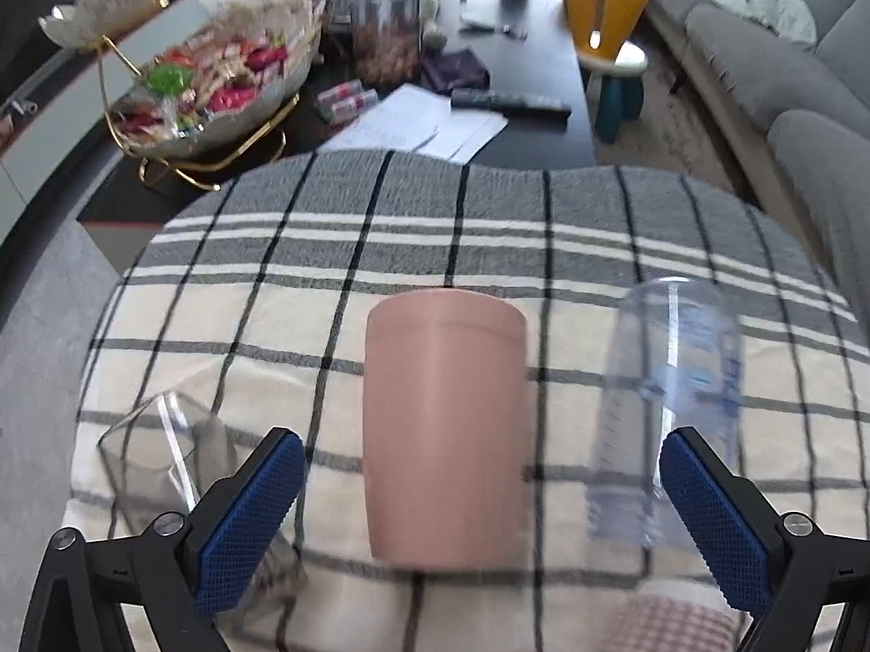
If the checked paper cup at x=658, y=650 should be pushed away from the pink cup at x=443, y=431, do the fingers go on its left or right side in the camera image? left
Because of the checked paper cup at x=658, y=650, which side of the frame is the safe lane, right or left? left
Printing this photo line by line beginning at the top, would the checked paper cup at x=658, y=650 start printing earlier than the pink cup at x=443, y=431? no
